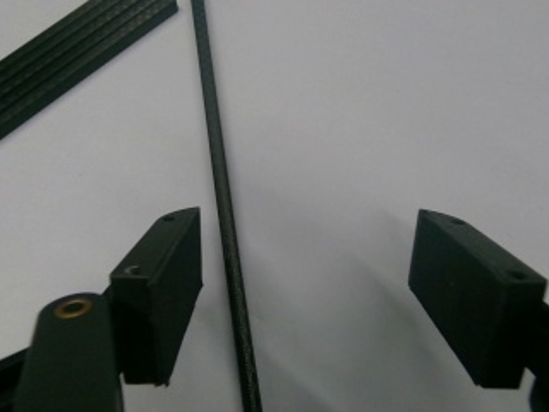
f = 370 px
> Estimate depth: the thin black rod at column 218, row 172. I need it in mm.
about 134 mm
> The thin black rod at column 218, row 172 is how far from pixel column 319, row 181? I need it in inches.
about 1.4 in
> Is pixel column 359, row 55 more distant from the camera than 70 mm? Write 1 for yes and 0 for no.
1
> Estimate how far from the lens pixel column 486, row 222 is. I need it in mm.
about 129 mm
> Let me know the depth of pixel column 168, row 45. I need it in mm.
about 164 mm
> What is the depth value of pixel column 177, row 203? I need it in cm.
about 12.9 cm
